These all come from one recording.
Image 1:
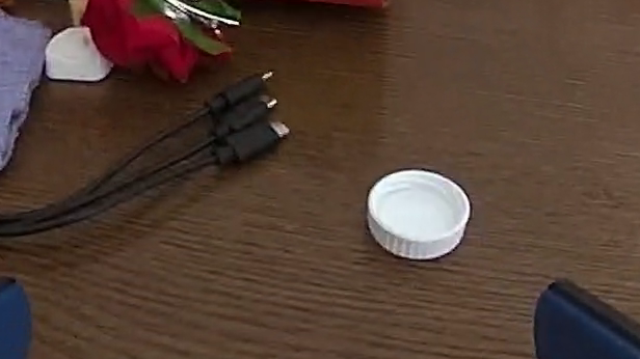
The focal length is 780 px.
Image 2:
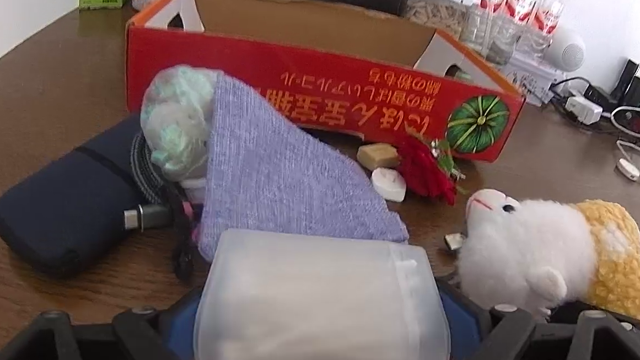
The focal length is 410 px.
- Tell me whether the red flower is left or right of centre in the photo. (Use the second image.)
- right
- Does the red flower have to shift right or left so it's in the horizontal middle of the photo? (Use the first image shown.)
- right
